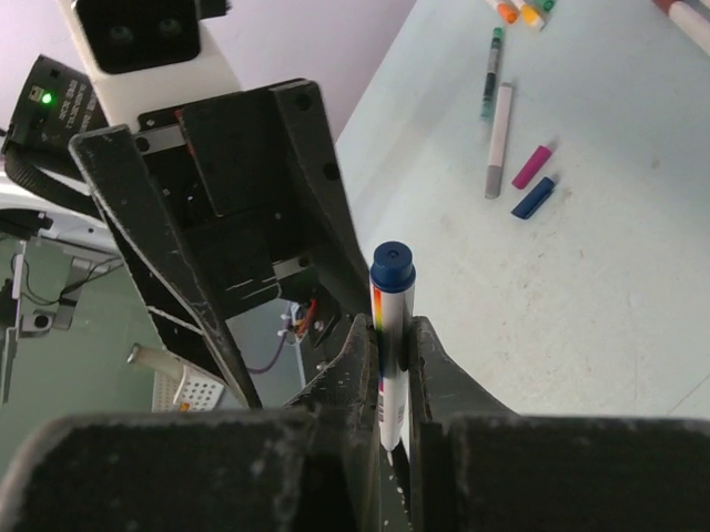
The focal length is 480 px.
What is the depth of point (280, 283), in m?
0.257
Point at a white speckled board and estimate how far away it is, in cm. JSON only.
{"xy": [660, 302], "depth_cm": 29.3}
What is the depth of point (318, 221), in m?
0.213
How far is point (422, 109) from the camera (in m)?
0.613
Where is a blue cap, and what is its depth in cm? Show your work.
Pixel: (393, 268)
Opposite edges: (392, 242), (392, 293)
Span in pixels = 293 - 242 = 51 px
Real span ≈ 1.1 cm
Distance = focal length · real span / span in pixels = 480 · 1.1 / 51 = 10.4 cm
